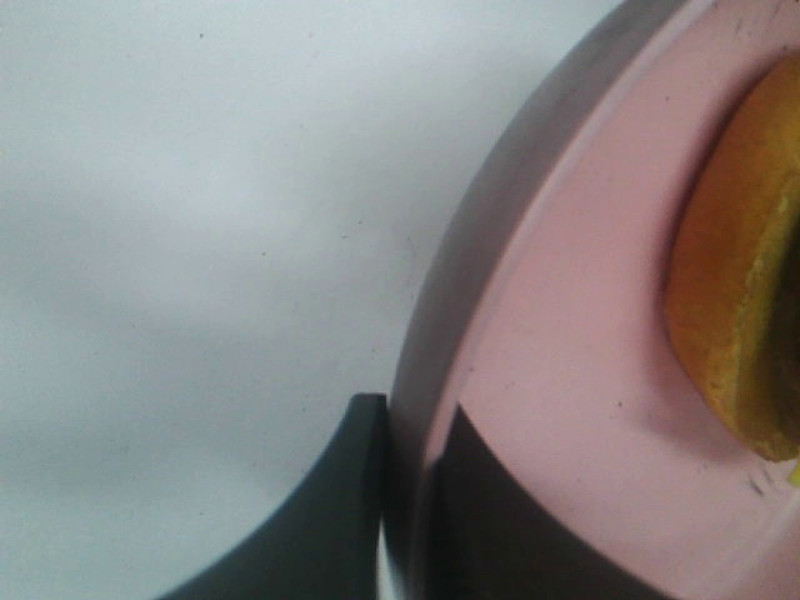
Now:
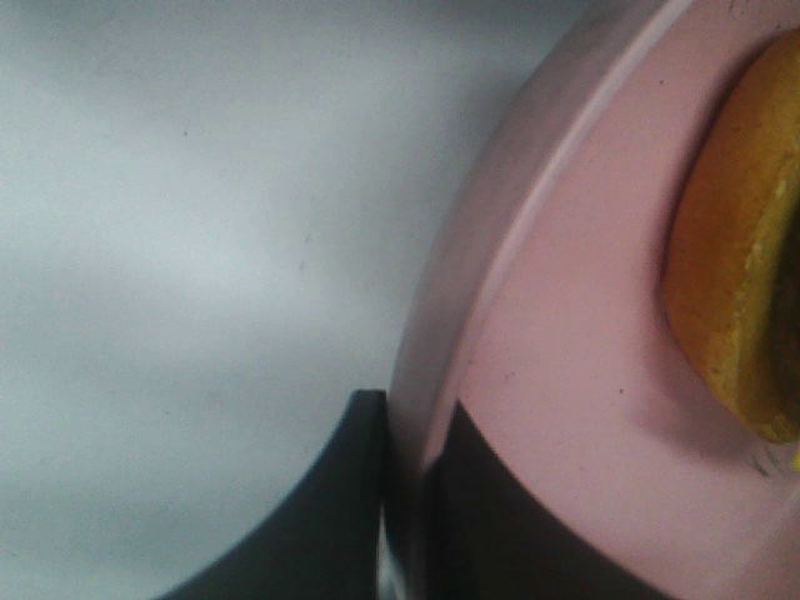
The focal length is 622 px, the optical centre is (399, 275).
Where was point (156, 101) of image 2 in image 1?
out of view
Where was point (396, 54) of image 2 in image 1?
out of view
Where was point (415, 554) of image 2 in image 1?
on the gripper
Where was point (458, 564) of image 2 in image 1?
on the gripper
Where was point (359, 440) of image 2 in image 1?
on the gripper
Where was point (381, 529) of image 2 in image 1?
on the gripper
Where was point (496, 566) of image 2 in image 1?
on the gripper
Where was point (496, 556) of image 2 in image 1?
on the gripper
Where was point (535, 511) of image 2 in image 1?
on the gripper
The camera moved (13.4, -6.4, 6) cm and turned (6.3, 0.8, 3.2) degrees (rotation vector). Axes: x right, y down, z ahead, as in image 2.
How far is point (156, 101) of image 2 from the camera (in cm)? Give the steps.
In image 1: out of view, so can't triangulate
Depth ≈ 18.9 cm
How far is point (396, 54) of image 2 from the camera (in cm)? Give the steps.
In image 1: out of view, so can't triangulate
Depth ≈ 22.0 cm
